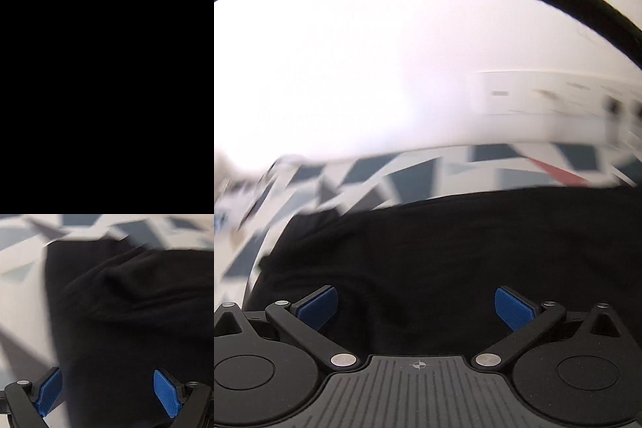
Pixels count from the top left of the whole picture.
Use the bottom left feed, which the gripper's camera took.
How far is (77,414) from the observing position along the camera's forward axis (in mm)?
191

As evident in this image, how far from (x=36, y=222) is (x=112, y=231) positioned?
16.4 centimetres

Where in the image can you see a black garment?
[184,311]

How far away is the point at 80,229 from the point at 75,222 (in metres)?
0.033

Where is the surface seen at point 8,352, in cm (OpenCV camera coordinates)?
(-10.8, 3.5, 23.8)

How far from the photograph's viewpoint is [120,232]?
45.7 cm

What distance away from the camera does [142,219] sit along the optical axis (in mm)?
524

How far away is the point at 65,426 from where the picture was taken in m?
0.188

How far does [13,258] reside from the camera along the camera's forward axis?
35.2 cm

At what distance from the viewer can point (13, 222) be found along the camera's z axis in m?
0.439

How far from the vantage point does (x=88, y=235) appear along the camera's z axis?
428 mm

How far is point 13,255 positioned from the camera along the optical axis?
358mm

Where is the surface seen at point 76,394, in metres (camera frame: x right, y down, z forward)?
(-0.028, 0.066, 0.200)
